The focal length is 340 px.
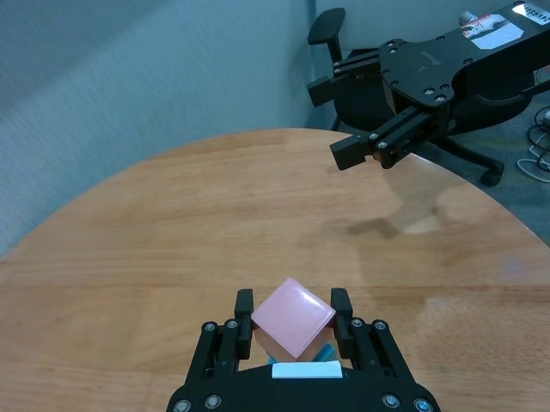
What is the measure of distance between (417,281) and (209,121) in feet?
1.98

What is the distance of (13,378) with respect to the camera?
292 millimetres

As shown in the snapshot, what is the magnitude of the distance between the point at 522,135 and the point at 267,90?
3.557 ft

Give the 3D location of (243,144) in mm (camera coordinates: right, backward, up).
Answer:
(-36, -438, 84)

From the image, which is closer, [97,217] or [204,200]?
[204,200]

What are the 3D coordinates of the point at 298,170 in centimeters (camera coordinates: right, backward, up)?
(3.1, -37.9, 4.4)

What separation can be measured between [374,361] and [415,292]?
0.496 ft

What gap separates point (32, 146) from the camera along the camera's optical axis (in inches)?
16.74

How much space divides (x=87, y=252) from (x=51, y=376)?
0.434 feet

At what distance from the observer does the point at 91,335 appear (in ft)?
0.99

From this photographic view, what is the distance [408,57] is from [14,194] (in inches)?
18.10

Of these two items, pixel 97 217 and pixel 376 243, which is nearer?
pixel 376 243

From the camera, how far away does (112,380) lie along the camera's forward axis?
268 mm

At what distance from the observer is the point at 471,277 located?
0.25 metres

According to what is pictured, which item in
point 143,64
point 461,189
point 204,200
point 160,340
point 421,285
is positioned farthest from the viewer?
point 143,64

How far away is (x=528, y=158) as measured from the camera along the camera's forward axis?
1.26 metres

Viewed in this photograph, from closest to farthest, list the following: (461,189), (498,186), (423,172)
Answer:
(461,189) < (423,172) < (498,186)

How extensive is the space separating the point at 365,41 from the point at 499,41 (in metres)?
1.12

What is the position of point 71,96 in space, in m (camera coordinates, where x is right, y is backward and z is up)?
(-0.276, -0.463, 0.157)

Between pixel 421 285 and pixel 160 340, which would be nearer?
pixel 421 285

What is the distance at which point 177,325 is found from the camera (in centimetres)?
28.7

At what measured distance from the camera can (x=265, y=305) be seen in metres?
0.16

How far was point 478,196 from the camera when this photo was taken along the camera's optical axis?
0.982 ft
